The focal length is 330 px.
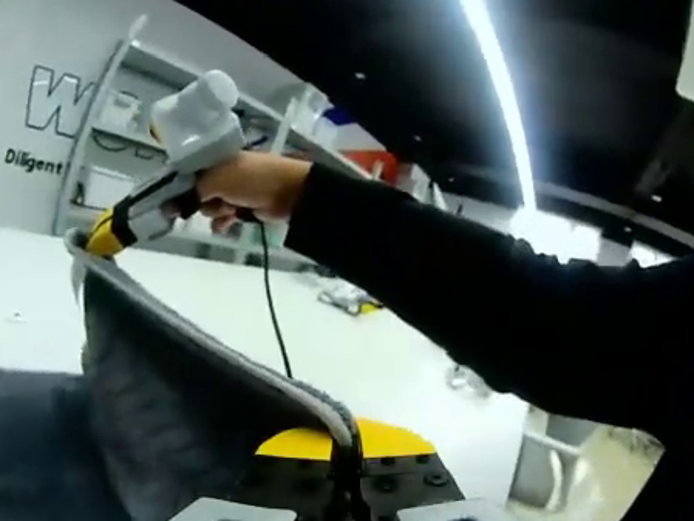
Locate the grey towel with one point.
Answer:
(173,402)

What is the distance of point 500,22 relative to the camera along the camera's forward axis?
177.7cm

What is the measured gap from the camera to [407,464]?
7.7 cm

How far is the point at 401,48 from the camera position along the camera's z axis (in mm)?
2464

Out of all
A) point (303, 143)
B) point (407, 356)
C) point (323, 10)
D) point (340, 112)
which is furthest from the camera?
point (340, 112)

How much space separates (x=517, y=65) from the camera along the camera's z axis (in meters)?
2.19

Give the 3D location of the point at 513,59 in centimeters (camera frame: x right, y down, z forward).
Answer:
(141.3, -172.0, 213.3)

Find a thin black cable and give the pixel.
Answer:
(272,302)

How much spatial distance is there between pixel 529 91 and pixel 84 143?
11.712 feet

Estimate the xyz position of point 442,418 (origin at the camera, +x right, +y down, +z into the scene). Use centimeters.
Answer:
(16.8, 27.0, 50.4)

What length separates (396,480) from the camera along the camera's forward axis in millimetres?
70

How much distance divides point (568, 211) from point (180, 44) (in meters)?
5.97

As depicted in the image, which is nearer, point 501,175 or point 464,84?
point 464,84

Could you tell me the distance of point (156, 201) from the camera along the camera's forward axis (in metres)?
0.24

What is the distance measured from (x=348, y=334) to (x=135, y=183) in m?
2.04

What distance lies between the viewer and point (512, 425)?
526 mm

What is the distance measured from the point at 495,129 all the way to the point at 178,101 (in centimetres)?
390.3

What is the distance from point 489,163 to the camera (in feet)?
14.25

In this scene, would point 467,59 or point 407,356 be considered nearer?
point 407,356
